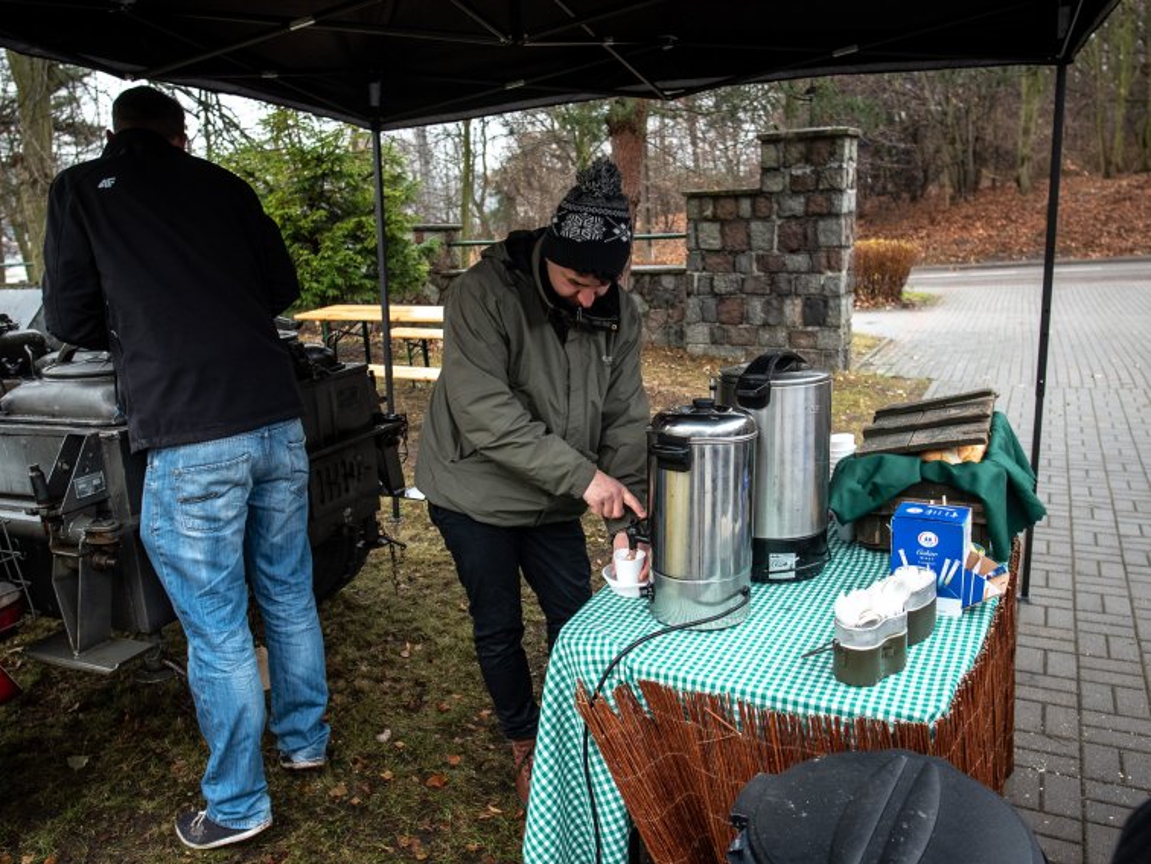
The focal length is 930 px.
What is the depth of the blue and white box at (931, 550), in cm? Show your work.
Edge pixels: (944, 504), (945, 614)
True size ≈ 23.7 cm
Size in pixels = √((945 - 944)² + (614 - 504)²) = 110 px
Depth = focal length × true size / size in pixels = 930 × 23.7 / 110 = 200.4 cm
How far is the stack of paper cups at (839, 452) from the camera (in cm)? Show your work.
Edge pixels: (832, 433), (832, 473)
True size ≈ 11.2 cm
Size in pixels = 473 - 433 = 40 px
Depth = focal length × true size / size in pixels = 930 × 11.2 / 40 = 260.4 cm
